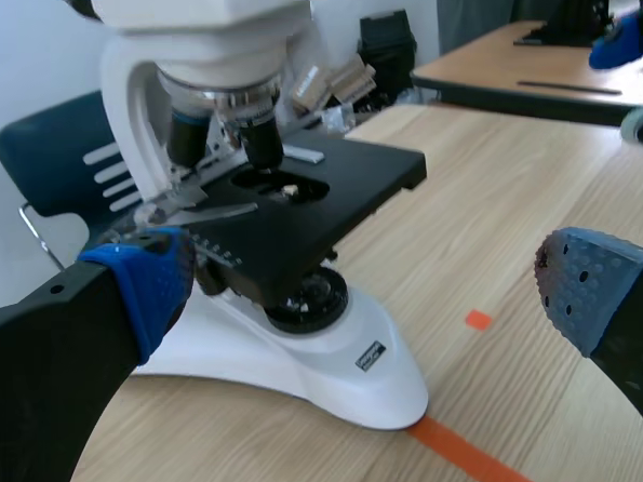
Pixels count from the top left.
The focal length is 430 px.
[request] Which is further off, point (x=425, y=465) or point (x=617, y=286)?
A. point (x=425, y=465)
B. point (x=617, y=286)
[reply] A. point (x=425, y=465)
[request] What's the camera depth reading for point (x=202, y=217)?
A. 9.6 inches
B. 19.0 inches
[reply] A. 9.6 inches
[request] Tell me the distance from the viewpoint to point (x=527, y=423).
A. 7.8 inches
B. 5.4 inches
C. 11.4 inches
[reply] C. 11.4 inches
